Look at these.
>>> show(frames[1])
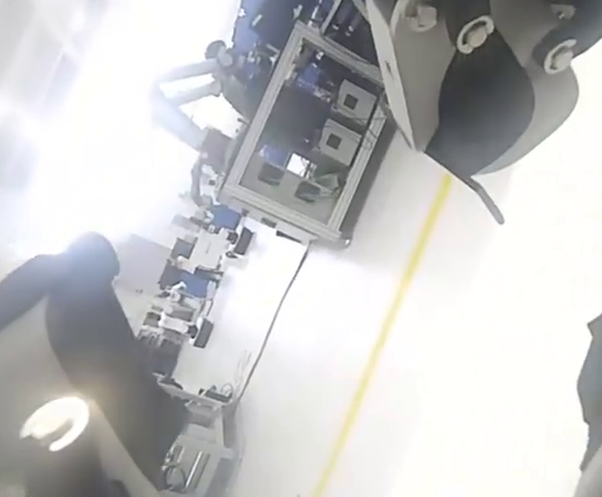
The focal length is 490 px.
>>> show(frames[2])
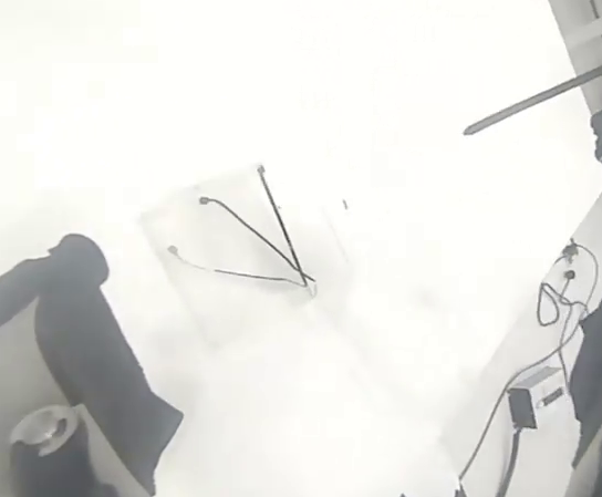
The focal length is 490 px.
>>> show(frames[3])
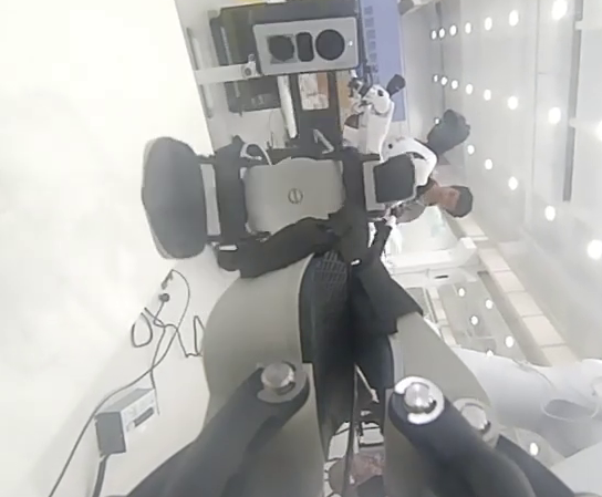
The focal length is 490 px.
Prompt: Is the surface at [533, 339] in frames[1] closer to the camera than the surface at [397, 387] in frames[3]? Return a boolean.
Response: false

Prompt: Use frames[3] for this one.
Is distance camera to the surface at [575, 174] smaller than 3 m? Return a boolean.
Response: false

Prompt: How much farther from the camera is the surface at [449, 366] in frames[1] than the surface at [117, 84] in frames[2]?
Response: 0.16 m

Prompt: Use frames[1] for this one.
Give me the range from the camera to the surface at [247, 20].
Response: approx. 3.66 m

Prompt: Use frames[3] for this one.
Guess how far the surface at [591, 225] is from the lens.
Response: approx. 5.35 m

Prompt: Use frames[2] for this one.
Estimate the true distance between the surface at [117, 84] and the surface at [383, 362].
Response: approx. 0.27 m

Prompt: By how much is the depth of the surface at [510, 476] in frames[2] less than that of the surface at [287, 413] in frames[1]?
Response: 1.75 m

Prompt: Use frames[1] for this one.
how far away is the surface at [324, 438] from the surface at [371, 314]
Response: approx. 0.68 m

